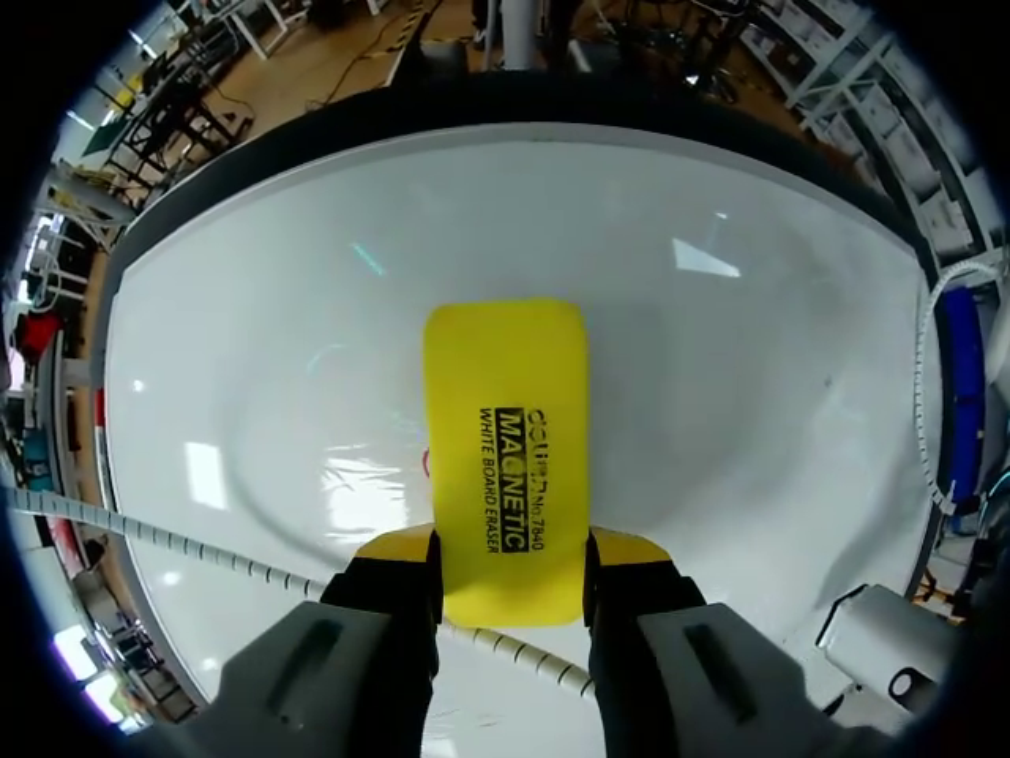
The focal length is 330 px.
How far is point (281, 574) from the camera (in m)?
0.12
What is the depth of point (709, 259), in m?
0.12
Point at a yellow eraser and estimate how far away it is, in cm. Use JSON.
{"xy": [507, 363], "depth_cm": 9.2}
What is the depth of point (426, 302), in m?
0.12
